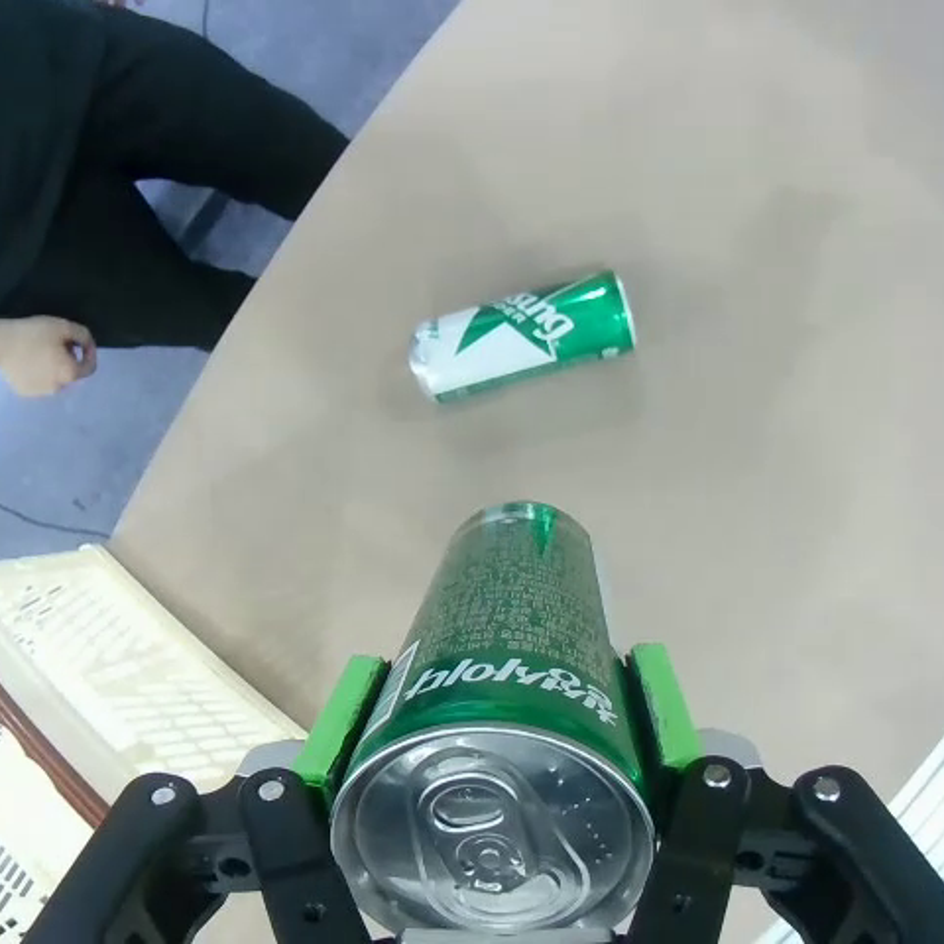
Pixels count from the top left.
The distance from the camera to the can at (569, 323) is 403 mm.
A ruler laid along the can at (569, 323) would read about 133 mm.
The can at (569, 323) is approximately 48 mm in width.
